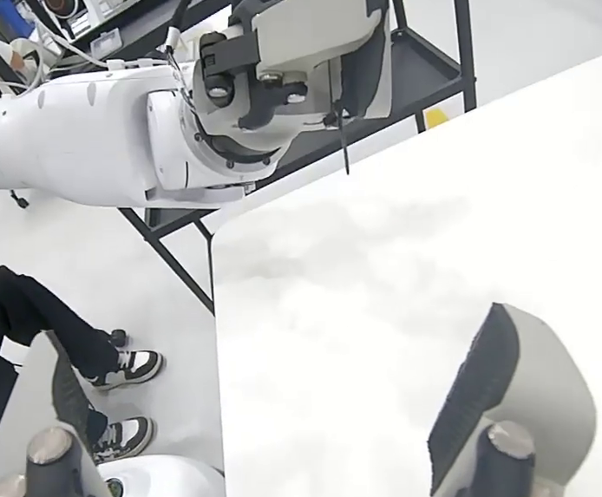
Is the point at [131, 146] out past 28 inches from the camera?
No.
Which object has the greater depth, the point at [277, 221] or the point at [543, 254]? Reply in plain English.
For the point at [277, 221] versus the point at [543, 254], the deeper object is the point at [277, 221].
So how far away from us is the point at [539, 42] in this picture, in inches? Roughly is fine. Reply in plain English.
From the viewpoint of this photo, the point at [539, 42] is 62 inches away.
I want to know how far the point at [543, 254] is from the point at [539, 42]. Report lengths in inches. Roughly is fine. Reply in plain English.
The distance from the point at [543, 254] to the point at [539, 42] is 62 inches.
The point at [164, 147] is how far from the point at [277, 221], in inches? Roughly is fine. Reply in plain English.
distance from the point at [277, 221] to the point at [164, 147] is roughly 7 inches
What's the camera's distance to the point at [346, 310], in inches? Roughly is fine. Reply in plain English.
From the viewpoint of this photo, the point at [346, 310] is 15 inches away.
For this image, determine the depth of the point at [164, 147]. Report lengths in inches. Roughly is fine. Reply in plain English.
By my estimate, the point at [164, 147] is 13 inches from the camera.
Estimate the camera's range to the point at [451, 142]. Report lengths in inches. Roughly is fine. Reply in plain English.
The distance from the camera to the point at [451, 142] is 19 inches.
